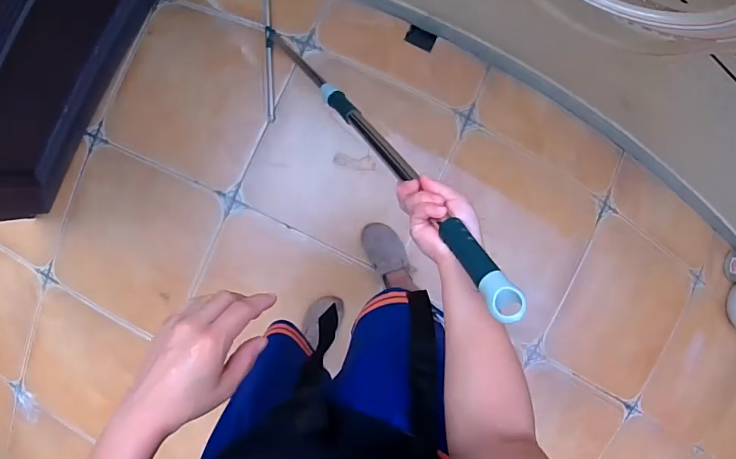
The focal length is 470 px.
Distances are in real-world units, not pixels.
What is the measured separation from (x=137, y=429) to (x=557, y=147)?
1.272 meters

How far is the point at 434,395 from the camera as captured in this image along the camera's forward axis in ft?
1.506

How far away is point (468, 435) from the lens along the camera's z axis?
1.236ft

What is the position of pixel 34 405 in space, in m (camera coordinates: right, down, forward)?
(-1.162, 0.620, 1.244)

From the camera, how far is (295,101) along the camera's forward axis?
1266mm

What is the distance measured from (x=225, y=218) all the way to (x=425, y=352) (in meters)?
0.909

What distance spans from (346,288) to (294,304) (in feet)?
0.507

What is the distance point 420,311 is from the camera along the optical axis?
616 mm

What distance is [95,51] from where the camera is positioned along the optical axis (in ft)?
3.494

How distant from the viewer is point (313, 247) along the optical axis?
1.292 metres

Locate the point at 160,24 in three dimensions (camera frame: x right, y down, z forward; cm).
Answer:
(-59.6, -65.0, 122.3)

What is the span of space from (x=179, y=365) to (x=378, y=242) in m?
0.955

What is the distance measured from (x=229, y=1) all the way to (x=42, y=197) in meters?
0.825

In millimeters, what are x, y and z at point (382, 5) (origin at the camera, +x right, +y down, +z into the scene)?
(68, -638, 1222)

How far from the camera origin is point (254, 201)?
4.214 feet

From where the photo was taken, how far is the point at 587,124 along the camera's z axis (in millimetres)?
1279

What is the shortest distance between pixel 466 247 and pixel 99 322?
1.182 m

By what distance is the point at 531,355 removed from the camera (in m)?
1.305
